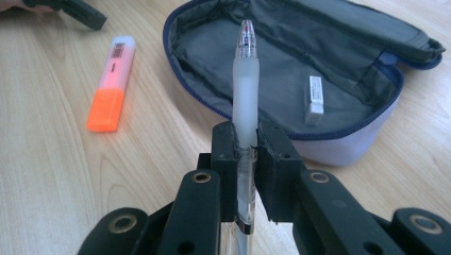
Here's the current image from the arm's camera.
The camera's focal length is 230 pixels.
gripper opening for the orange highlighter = 2.3 cm
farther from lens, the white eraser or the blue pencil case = The blue pencil case
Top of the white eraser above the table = 2.7 cm
